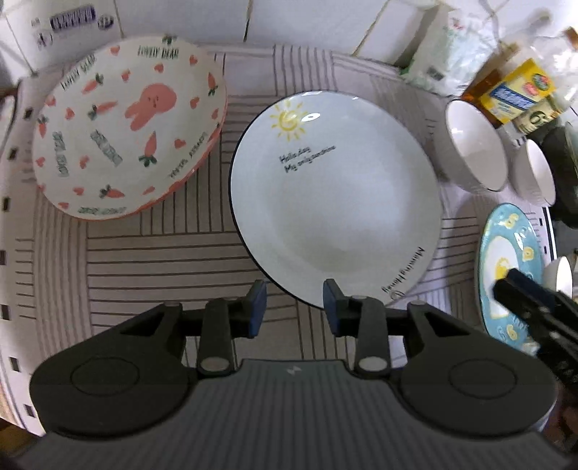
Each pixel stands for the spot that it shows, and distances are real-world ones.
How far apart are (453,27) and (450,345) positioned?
305 mm

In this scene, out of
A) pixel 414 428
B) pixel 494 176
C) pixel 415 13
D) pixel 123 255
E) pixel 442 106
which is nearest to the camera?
pixel 414 428

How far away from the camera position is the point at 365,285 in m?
0.194

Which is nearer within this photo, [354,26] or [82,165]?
[82,165]

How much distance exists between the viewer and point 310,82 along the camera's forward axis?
0.802 ft

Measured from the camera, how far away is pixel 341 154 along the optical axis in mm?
222

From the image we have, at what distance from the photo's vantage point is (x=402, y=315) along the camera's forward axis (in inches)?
3.46

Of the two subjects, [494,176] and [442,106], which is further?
[442,106]

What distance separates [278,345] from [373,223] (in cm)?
12.2

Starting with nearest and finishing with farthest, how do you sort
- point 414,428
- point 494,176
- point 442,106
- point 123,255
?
point 414,428, point 123,255, point 494,176, point 442,106

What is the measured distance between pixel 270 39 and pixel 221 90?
0.101 meters

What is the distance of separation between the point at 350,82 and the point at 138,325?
0.288 metres

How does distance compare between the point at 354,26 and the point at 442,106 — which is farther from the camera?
the point at 442,106

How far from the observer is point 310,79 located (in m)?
0.247

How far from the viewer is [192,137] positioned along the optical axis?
0.205 meters

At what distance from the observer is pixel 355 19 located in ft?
0.732

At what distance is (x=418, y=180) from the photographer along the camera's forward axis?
0.218 metres

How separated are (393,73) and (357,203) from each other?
20.6 centimetres

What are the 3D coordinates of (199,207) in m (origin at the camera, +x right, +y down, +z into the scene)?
(-0.070, -0.013, 0.197)

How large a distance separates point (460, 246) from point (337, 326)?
9.15 inches

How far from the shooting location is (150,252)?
0.595 ft

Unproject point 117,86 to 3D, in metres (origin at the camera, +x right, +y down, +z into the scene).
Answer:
(-0.169, -0.134, 0.195)

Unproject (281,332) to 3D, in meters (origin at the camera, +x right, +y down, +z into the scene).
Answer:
(-0.008, 0.083, 0.195)
